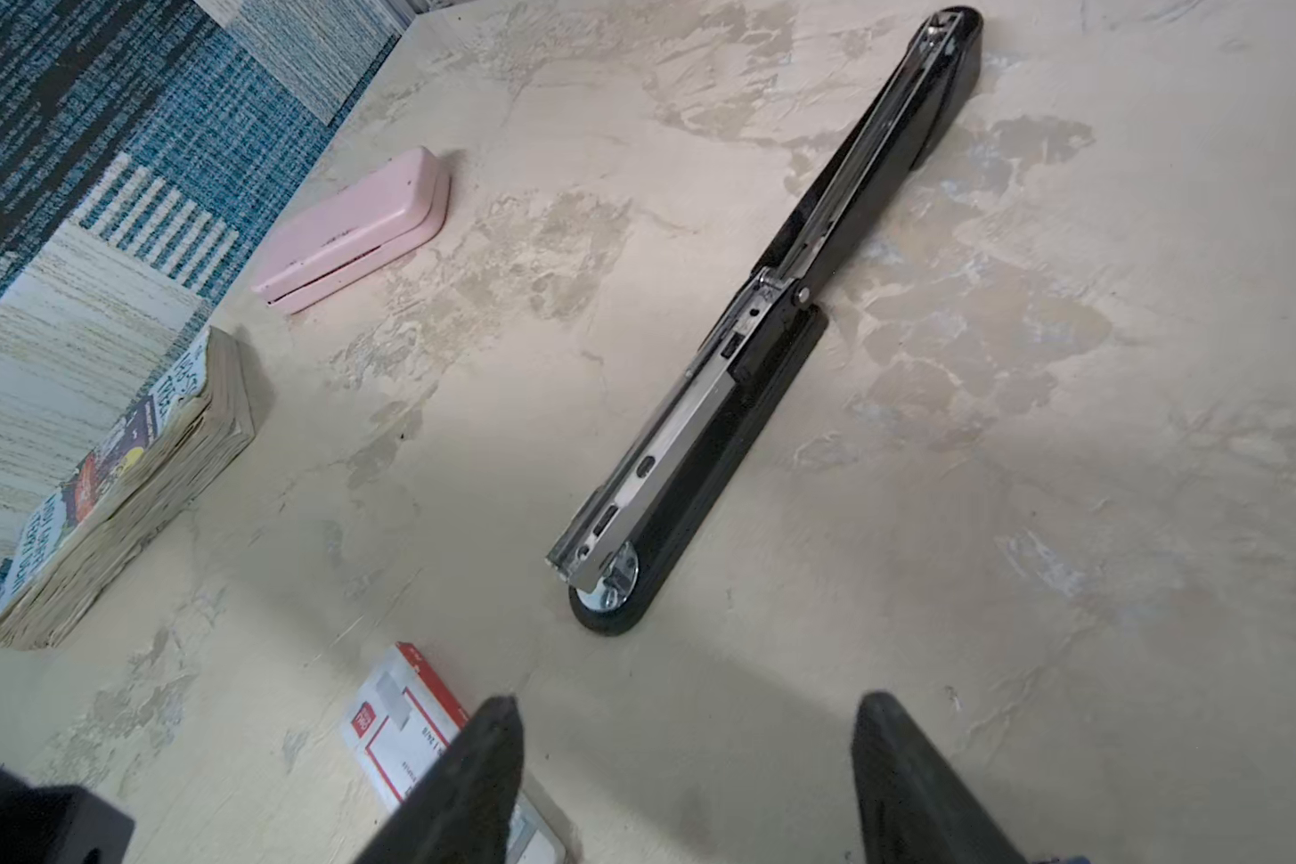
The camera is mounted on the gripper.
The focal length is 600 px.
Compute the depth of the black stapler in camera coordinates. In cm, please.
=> The camera is 23.4 centimeters from the black stapler.
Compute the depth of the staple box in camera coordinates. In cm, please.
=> The camera is 24.6 centimeters from the staple box.
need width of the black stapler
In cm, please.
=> Roughly 3.8 centimeters.
